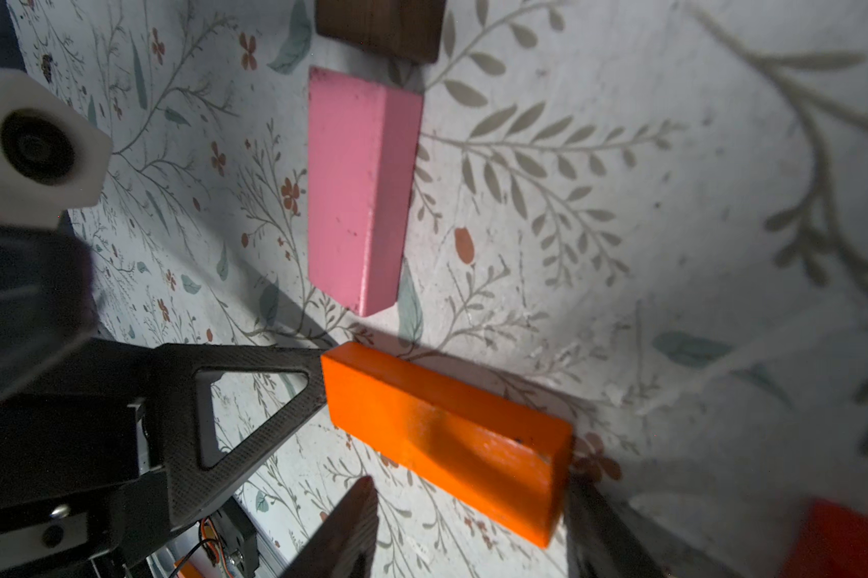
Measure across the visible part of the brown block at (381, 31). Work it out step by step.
Physical span ≈ 3.1 cm
Edges: (316, 31), (440, 31)
Span in the image = 440 - 316 = 124 px
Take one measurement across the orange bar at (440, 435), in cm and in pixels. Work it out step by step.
Physical span ≈ 2.9 cm
Edges: (423, 478), (462, 382)
Span in the image = √((462 - 423)² + (478 - 382)²) = 104 px
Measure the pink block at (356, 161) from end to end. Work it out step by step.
Physical span ≈ 5.9 cm
Edges: (339, 303), (367, 81)
Span in the image = √((367 - 339)² + (303 - 81)²) = 224 px
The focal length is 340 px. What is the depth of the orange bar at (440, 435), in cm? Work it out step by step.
Depth = focal length · physical span / span in the image = 340 · 2.9 / 104 = 9.5 cm
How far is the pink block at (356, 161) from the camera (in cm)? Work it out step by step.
Depth = focal length · physical span / span in the image = 340 · 5.9 / 224 = 9.0 cm
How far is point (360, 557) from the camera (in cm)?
8.3
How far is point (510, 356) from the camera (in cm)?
9.6
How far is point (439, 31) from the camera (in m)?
0.082
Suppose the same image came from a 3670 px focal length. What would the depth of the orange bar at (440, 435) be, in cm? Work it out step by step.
Depth = focal length · physical span / span in the image = 3670 · 2.9 / 104 = 102.3 cm
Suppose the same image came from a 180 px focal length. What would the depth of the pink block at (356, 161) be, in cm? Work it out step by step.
Depth = focal length · physical span / span in the image = 180 · 5.9 / 224 = 4.7 cm
